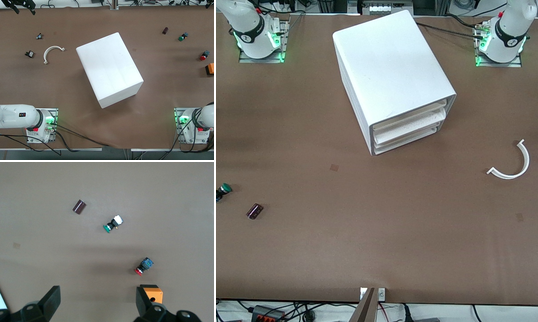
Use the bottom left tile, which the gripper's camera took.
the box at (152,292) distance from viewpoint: 514 millimeters.
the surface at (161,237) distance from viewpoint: 545 millimeters.
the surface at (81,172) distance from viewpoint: 510 millimeters.
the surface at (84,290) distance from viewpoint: 578 millimeters.
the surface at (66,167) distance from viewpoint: 508 millimeters.
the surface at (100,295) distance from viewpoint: 581 millimeters.
